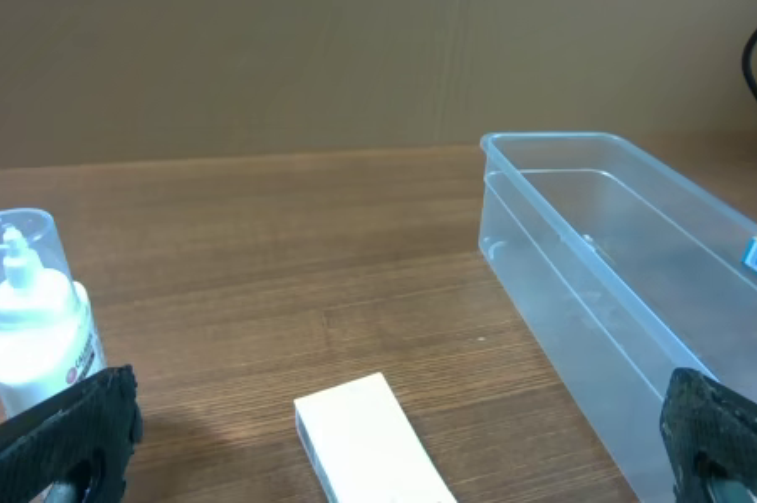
Question: Which way must you shift to be aligned with the container located at (613,245): left or right? Tell me briefly.
Answer: I'd say right.

Question: Relative to the hand, does the white bottle located at (46,352) fall on the left or right? Tell me briefly.
Answer: From what I can see, left.

Question: Along the approach direction, how far is the white bottle located at (46,352) past the fingertips (mm)? Tell me briefly.
Answer: Around 90 millimeters to go.

